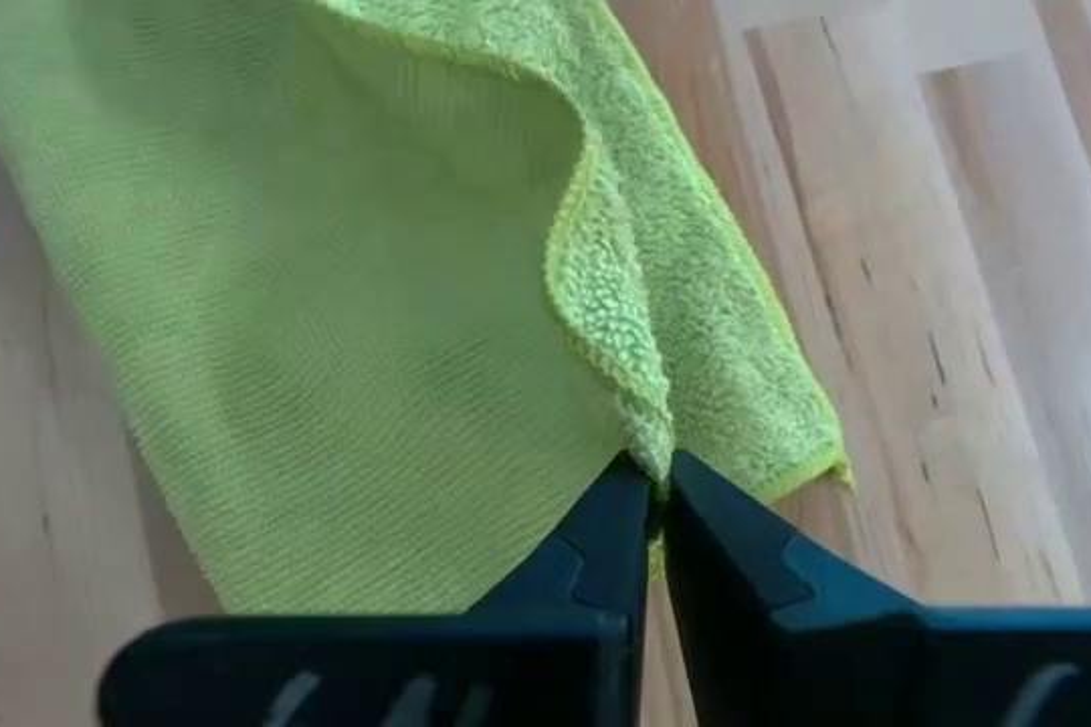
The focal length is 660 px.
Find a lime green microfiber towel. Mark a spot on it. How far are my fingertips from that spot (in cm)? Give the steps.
Where the fingertips would meet: at (655, 478), depth ≈ 10.9 cm
Lime green microfiber towel: at (409, 271), depth ≈ 15.4 cm
Forward = object depth - fingertip depth = 15.4 - 10.9 = 4.5 cm
Right of the fingertips ≈ -5.3 cm
Down from the fingertips ≈ -4.1 cm
Distance = sqrt(forward^2 + right^2 + down^2) = sqrt(4.5^2 + (-5.3)^2 + (-4.1)^2) = 8.1 cm
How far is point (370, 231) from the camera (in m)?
0.156
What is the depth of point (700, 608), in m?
0.081
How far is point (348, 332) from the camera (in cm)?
15.2
